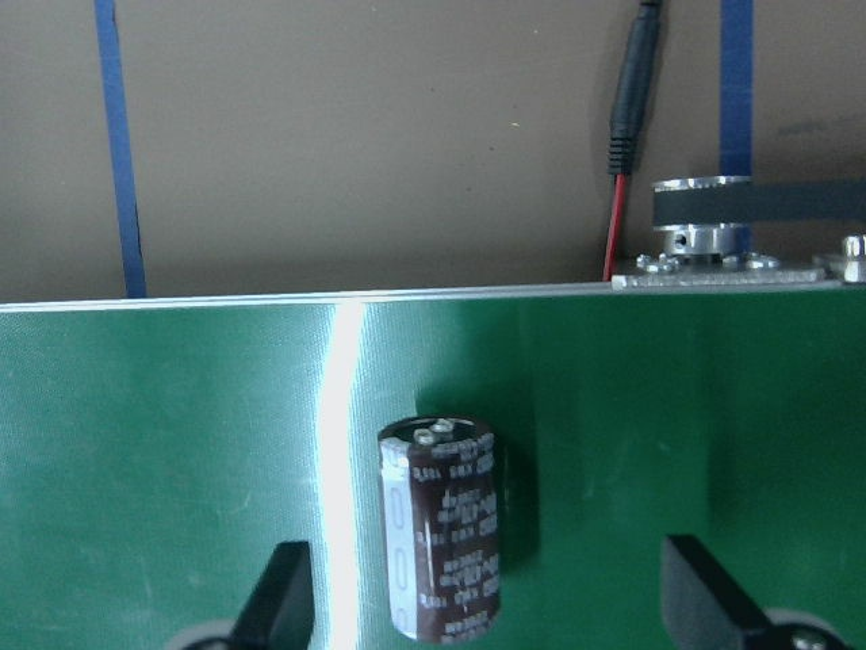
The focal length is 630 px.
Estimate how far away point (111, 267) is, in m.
0.279
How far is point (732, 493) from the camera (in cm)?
16.3
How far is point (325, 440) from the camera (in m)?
0.191
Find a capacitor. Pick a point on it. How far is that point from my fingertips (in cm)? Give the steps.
Where the fingertips would meet: pixel (483, 556), depth ≈ 16.0 cm
Capacitor: pixel (437, 459), depth ≈ 15.2 cm
Forward = object depth − fingertip depth = 15.2 − 16.0 = -0.8 cm
Right of the fingertips ≈ -1.2 cm
Down from the fingertips ≈ -2.6 cm
Total distance = √(forward² + right² + down²) = √((-0.8)² + (-1.2)² + (-2.6)²) = 3.0 cm
